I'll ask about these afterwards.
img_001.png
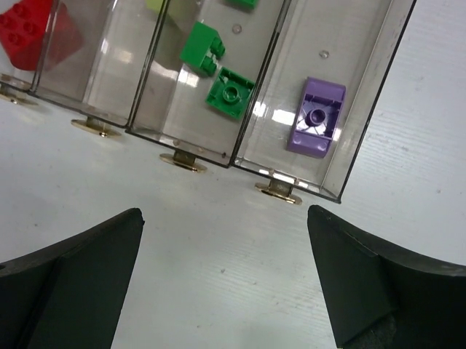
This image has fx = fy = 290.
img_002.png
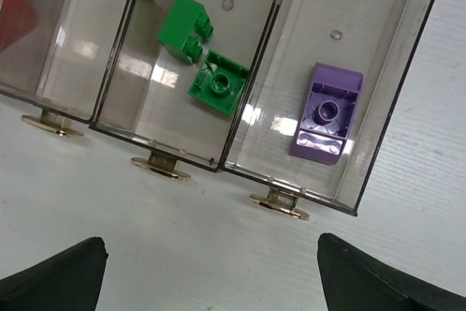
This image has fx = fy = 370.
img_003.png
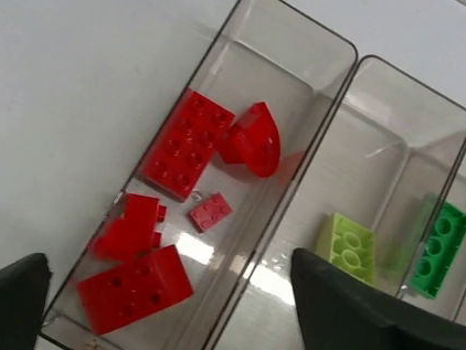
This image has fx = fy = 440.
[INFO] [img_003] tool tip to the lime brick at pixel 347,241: 176mm
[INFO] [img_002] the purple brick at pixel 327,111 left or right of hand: right
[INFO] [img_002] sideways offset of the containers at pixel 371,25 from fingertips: right 107mm
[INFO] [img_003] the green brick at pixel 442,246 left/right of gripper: right
